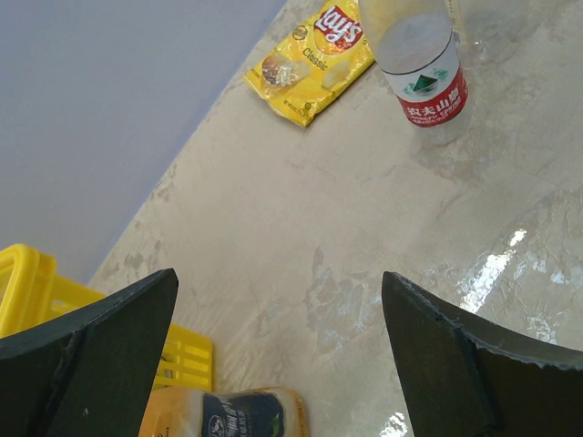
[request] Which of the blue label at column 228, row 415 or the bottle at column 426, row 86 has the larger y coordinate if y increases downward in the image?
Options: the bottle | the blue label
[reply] the blue label
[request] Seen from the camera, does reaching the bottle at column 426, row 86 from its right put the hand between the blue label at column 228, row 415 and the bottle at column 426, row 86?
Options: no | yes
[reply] no
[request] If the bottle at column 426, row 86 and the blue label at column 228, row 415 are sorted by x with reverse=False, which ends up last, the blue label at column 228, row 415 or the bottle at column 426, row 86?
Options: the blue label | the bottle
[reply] the bottle
